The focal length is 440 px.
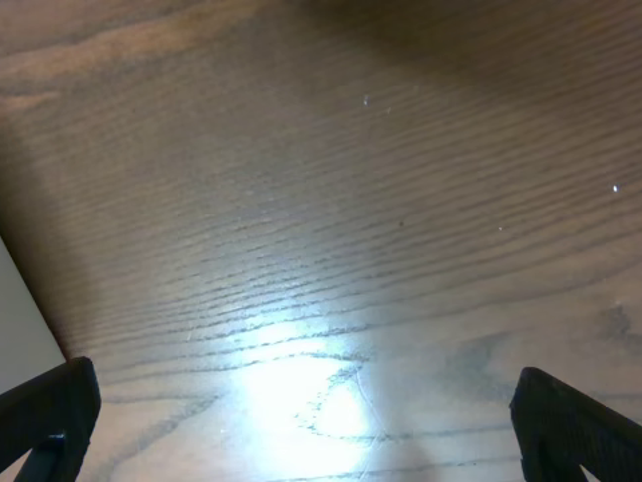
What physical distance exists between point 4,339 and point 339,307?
17.0 cm

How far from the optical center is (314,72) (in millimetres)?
204

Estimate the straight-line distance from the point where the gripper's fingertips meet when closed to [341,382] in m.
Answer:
0.152

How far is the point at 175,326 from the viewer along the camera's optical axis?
0.238 meters

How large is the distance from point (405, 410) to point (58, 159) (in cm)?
23.0

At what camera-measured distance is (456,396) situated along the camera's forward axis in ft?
0.779

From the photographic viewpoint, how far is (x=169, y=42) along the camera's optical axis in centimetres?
20.4

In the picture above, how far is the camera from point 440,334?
230mm

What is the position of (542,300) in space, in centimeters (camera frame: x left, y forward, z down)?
(-11.1, 22.3, 3.0)

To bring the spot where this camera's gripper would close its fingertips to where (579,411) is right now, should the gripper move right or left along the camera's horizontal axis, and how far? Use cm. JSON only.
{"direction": "right", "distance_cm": 4.8}

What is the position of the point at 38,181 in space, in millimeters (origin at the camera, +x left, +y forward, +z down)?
(151, 223, -32)

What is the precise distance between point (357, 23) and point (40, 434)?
0.194 metres

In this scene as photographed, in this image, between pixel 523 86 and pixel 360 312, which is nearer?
pixel 523 86

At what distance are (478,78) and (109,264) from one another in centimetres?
21.0

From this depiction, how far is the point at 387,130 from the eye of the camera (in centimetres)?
20.8

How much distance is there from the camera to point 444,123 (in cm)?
20.6

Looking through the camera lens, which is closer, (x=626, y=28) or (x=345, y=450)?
(x=626, y=28)

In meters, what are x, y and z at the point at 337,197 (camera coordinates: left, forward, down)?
(-0.008, 0.217, -0.022)

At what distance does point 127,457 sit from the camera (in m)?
0.259

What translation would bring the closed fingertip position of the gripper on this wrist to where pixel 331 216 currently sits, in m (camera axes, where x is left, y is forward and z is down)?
(-0.009, 0.124, -0.047)

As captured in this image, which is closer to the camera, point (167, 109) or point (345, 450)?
point (167, 109)

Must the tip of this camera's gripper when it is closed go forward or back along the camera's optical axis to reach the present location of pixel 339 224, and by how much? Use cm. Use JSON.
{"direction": "forward", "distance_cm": 12.5}

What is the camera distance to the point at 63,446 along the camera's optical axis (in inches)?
3.26

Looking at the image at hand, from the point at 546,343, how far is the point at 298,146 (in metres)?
0.161

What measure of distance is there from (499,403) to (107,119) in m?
0.253
